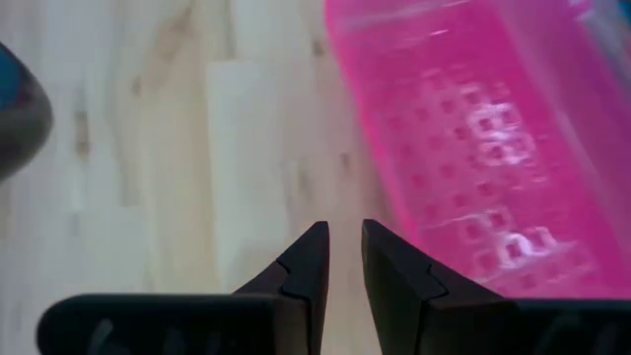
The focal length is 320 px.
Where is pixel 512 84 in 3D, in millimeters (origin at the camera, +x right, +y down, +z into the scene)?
(114, -56, 186)

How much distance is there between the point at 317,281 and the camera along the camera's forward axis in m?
0.07

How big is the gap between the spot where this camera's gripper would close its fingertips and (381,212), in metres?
0.08

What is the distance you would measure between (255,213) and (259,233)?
0.01 meters

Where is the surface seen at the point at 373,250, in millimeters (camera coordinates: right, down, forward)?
(15, 19, 87)

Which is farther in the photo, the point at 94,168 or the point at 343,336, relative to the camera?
the point at 94,168

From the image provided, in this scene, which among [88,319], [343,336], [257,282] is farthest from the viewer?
[343,336]

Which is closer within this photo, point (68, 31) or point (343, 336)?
point (343, 336)

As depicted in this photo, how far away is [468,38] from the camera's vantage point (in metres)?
0.19

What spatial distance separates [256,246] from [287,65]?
0.11 m

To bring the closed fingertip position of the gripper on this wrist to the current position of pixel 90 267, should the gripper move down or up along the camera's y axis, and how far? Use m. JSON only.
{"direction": "down", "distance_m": 0.032}

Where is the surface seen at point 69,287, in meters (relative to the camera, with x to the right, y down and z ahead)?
(-0.144, 0.062, 0.183)

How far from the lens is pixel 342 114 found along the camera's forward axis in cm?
19.2

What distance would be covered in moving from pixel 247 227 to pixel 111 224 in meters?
0.08

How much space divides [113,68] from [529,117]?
25.8 centimetres

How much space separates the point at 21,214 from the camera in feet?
0.63

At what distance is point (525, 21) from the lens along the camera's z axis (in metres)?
0.19

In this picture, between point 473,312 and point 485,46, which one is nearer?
point 473,312

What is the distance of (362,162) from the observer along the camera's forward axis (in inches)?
7.34

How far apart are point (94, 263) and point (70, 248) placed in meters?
0.02

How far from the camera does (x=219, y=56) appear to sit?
0.666ft

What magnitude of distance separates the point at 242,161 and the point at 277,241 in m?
0.05

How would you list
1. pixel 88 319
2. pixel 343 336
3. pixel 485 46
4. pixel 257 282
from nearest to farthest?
pixel 88 319 → pixel 257 282 → pixel 343 336 → pixel 485 46

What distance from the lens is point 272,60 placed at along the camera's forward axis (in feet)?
0.66

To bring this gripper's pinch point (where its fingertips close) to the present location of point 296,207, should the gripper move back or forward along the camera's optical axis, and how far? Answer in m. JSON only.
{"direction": "forward", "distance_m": 0.074}

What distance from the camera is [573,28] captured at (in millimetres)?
193

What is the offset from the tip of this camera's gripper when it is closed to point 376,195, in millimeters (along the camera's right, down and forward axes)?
(23, -10, 73)
